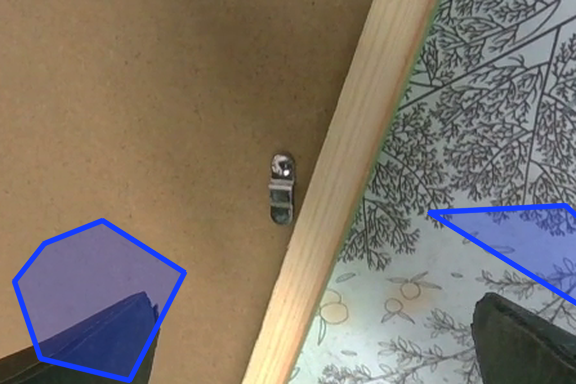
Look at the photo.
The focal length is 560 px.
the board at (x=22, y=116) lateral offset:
10.2 centimetres to the left
